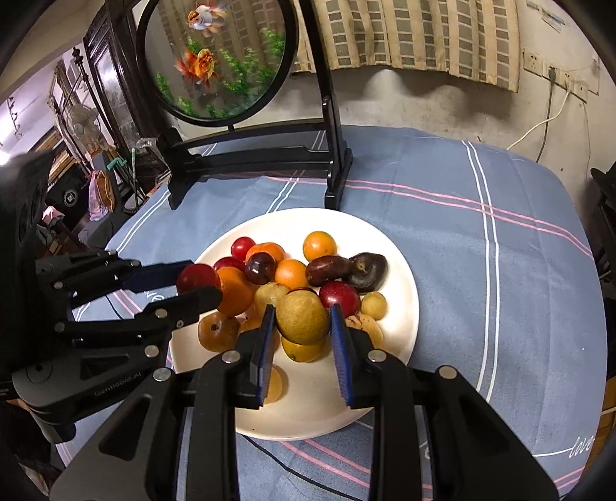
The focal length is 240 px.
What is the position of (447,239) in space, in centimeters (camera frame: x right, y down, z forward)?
(16.4, -1.4, 23.8)

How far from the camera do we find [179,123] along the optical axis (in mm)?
1238

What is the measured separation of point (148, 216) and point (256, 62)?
37.7 centimetres

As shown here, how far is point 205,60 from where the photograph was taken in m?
0.24

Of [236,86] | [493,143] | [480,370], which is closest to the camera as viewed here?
[480,370]

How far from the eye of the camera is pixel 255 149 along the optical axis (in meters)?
0.37

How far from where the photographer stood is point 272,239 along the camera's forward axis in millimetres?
293

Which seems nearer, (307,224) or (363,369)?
(363,369)

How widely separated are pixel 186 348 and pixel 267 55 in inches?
14.36

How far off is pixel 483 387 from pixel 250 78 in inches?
17.62

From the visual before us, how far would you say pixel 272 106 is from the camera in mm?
947

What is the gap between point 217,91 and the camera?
28.6 cm

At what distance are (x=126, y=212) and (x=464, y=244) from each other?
2.19m

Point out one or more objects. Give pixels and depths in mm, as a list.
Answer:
- round yellow-brown fruit [302, 316]: 102 mm
- blue-clothed desk [501, 289]: 182 mm

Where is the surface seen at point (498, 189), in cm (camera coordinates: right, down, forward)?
(28.6, -9.2, 25.4)

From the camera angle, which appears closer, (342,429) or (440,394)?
(440,394)

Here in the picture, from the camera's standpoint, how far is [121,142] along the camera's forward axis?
1.25 m

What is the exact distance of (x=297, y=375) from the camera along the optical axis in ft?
0.63
